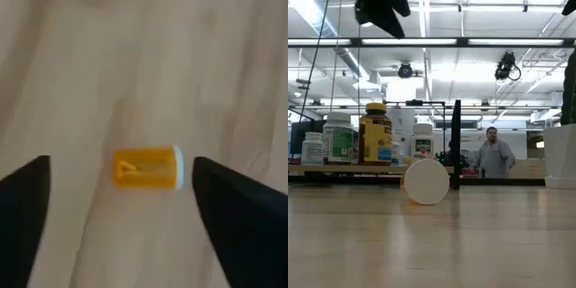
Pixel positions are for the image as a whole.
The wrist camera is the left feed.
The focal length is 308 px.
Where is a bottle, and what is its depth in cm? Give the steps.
Pixel: (147, 168)
Opposite edges: (112, 167), (183, 167)
Size in pixels = 183 - 112 = 71 px
Real size ≈ 7.3 cm
Distance from the camera = focal length · real size / size in pixels = 308 · 7.3 / 71 = 31.7 cm
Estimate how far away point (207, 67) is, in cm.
37.3
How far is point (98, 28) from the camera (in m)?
0.379
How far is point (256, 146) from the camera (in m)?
0.354
